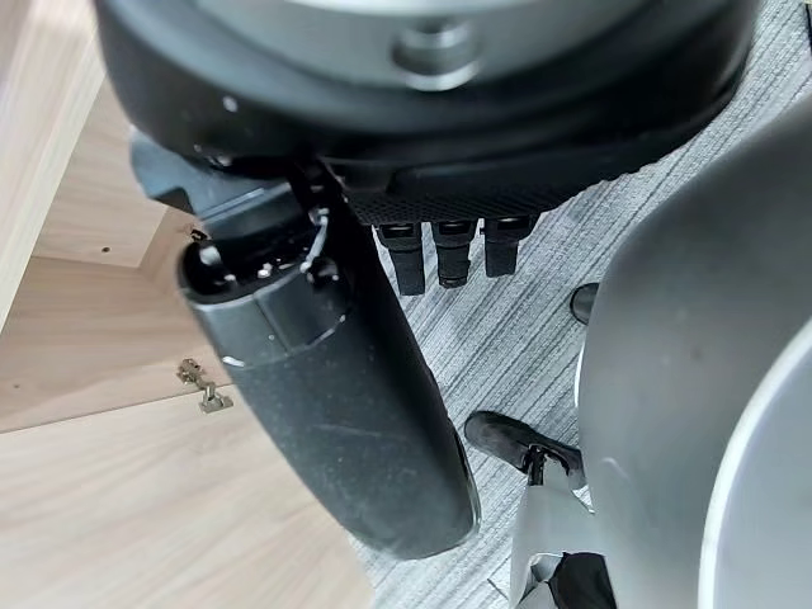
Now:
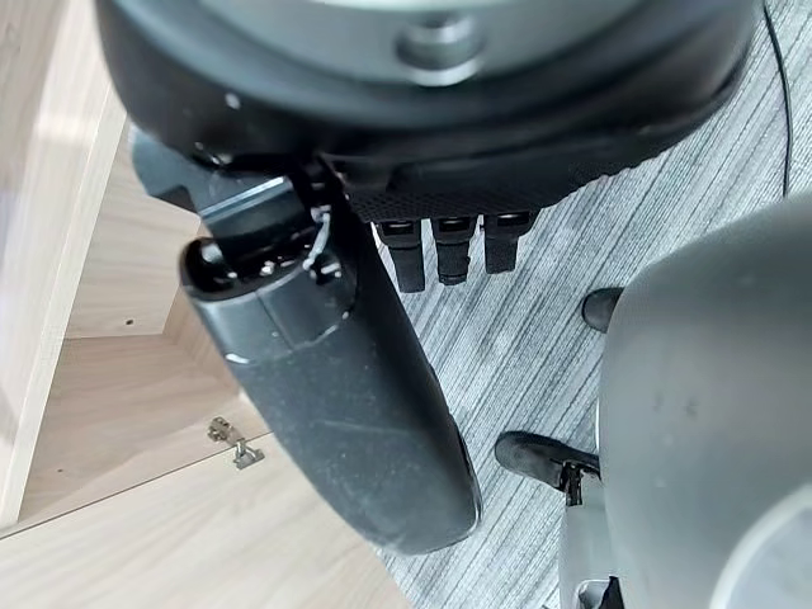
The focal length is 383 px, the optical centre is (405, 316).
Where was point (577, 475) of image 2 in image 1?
[541, 458]
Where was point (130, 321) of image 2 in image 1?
[105, 249]
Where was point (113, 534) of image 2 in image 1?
[67, 458]
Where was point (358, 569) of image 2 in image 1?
[313, 524]
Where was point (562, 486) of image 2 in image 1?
[525, 467]
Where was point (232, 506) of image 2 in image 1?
[194, 448]
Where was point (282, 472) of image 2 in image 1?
[249, 422]
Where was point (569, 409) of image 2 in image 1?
[542, 395]
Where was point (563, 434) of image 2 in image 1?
[533, 419]
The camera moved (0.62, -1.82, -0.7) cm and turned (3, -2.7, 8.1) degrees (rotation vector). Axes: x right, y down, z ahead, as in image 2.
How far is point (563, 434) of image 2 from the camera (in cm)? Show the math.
Same point in image 1: (533, 419)
Lens distortion: small
Corrected for the turn = (533, 419) rotated by (-3, 2.7, -8.1) degrees = (571, 422)
Shift in y = 422 − 434 = -12 px
Pixels from centre = 422 − 316 = 106 px
Depth = (focal length × move down − pixels from centre × move ahead) / shift = (383 × (-1.82) − 106 × (-0.7)) / (-12) = (-697.06 − (-74.2)) / (-12) = -622.86 / (-12) = 51.9 cm
